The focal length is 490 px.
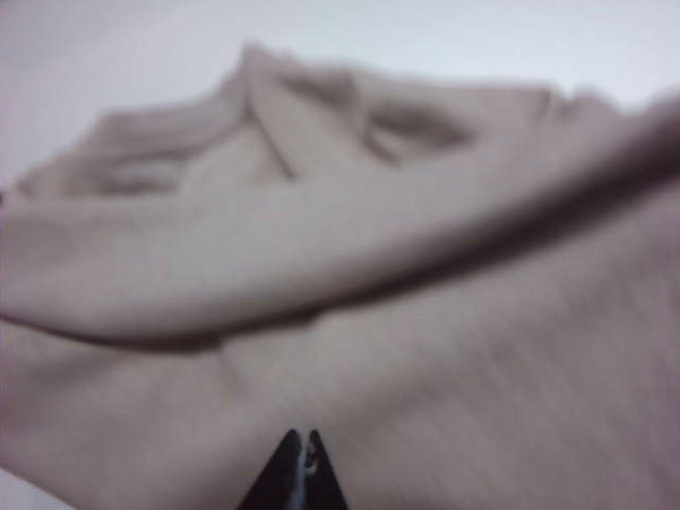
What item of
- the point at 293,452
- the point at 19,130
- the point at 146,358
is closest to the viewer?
the point at 293,452

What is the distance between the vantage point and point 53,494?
291mm

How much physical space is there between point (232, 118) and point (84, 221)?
13.2 centimetres

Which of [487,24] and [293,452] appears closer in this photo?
[293,452]

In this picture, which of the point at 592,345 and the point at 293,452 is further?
the point at 592,345

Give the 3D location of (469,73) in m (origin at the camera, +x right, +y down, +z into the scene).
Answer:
(0.048, -0.068, 0.182)

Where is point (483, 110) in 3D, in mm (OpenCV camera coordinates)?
(52, -52, 175)

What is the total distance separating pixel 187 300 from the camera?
0.241 m

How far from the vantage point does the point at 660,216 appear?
138 millimetres

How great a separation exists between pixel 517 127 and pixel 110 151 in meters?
0.258

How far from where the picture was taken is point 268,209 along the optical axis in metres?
0.229

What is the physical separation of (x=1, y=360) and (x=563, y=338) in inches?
13.52

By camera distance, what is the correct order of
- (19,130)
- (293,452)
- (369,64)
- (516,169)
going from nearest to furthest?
(293,452) < (516,169) < (369,64) < (19,130)

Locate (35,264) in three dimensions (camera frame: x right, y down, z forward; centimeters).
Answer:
(-19.9, 0.6, 32.4)

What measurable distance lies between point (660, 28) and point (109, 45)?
0.330 meters

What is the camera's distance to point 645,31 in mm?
150

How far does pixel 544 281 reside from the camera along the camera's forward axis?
0.504 ft

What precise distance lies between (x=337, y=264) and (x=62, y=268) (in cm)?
20.6

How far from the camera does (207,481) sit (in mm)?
217

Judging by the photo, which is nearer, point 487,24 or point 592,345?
point 592,345

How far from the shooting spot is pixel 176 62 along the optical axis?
29.1 cm

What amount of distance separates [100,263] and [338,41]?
0.618 ft

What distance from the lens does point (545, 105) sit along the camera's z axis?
0.533ft
